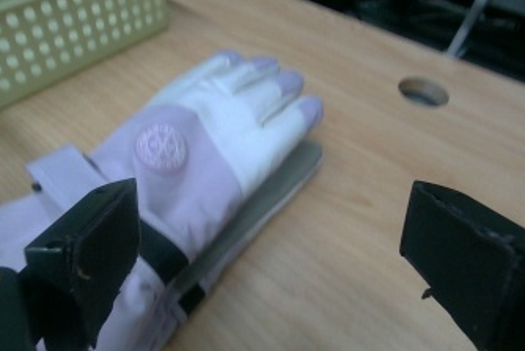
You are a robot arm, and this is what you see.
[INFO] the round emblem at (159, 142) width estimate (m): 0.027
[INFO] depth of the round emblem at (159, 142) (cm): 18.6
